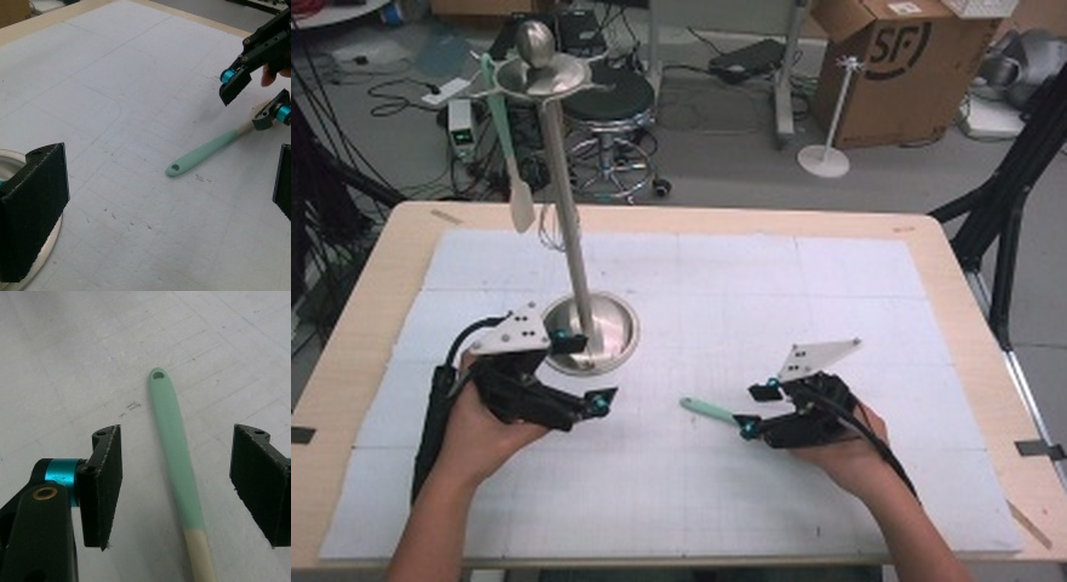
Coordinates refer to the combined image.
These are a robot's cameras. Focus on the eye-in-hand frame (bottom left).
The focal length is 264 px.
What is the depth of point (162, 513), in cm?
13.7
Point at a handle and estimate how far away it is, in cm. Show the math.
Position in the image: (172, 441)
Endpoints: (169, 478), (192, 473)
Apparent size = √((192 − 169)² + (478 − 473)²) = 24 px
Physical size ≈ 1.3 cm
Distance = focal length × physical size / apparent size = 264 × 1.3 / 24 = 14.3 cm
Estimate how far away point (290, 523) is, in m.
0.07
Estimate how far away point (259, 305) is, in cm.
20.7
